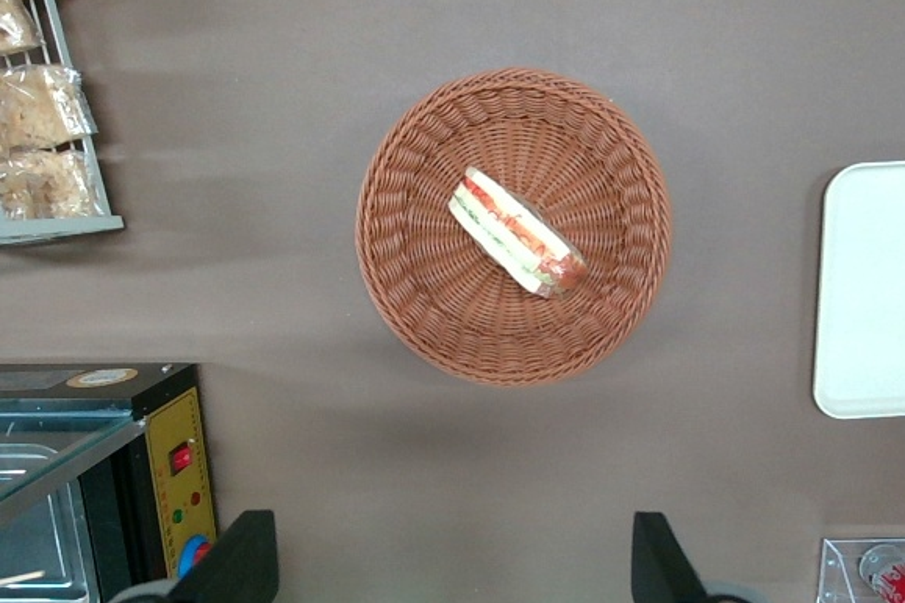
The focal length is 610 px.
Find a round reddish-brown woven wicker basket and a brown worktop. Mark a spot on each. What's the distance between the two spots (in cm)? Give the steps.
Round reddish-brown woven wicker basket: pixel (404, 281), depth ≈ 60.7 cm
Brown worktop: pixel (469, 458), depth ≈ 67.6 cm
Gap in the image plane ≈ 20.1 cm
Depth gap = 67.6 - 60.7 = 6.9 cm
Total distance = sqrt(gap in the image plane^2 + depth gap^2) = sqrt(20.1^2 + 6.9^2) = 21.3 cm
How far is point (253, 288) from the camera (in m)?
0.640
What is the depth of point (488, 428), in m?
0.668
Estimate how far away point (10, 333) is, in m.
0.657
